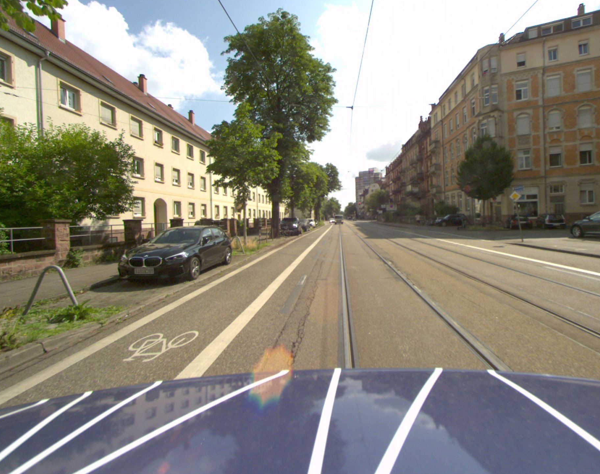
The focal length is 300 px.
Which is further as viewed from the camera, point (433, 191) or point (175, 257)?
point (433, 191)

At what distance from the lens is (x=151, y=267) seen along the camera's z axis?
25.9 feet

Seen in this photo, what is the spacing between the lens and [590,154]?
29139 millimetres

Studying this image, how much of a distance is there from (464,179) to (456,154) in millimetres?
15208

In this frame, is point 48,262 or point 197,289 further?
point 48,262

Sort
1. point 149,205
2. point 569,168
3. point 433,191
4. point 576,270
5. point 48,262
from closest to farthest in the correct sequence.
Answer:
point 576,270 → point 48,262 → point 149,205 → point 569,168 → point 433,191

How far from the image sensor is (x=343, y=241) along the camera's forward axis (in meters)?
19.9

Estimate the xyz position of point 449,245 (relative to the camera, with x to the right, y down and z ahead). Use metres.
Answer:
(7.76, 0.45, 14.48)

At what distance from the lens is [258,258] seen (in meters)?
13.8

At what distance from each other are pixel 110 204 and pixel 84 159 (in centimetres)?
216

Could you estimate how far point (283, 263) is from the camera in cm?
1163

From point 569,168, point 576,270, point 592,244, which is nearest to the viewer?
point 576,270

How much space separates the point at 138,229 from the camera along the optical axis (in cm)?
1427

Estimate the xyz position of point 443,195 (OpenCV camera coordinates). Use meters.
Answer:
(23.61, -6.70, 45.60)

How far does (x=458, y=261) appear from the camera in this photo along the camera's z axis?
384 inches

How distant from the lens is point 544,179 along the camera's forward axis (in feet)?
92.1

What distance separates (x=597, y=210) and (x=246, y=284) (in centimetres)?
3624

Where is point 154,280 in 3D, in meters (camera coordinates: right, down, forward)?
(-3.47, 1.05, 7.95)

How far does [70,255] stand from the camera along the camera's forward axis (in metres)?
11.0

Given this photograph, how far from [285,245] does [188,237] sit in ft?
27.6

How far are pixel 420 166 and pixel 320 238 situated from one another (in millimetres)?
45085

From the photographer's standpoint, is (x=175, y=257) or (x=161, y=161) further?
(x=161, y=161)

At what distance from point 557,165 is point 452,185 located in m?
13.0
